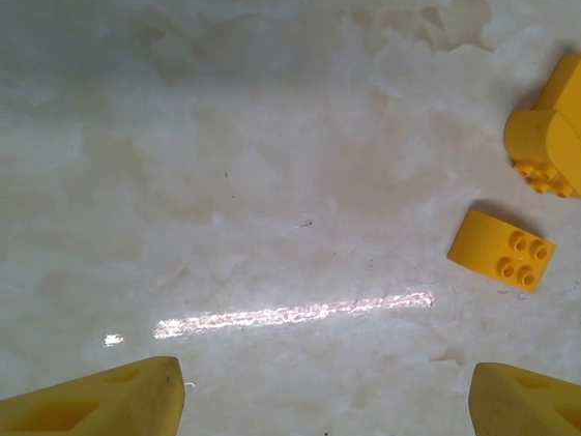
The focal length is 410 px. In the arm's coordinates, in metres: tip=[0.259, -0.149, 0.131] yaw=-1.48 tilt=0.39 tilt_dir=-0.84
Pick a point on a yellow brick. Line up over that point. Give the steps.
Yellow brick: at (491, 248)
Spot straight below the gripper: (253, 247)
Gap right in the picture ≈ 0.127 m
Gap up in the picture ≈ -0.005 m
Picture right, in the arm's axes = (cos(yaw), sin(yaw)) = (cos(-1.48), sin(-1.48)) = (0.091, -0.996)
Picture up, in the arm's axes = (-sin(yaw), cos(yaw)) = (0.996, 0.091)
Move = gap right × picture right + gap up × picture up = 0.127 × (0.091, -0.996) + (-0.005) × (0.996, 0.091) = (0.007, -0.127) m
Target = tip + move = (0.259, -0.149) + (0.007, -0.127) = (0.266, -0.276) m
Length of the move = √(0.007² + (-0.127)²) = 0.127 m
Lined up to begin with (within 0.02 m)? 0.127 ≥ 0.02, so no
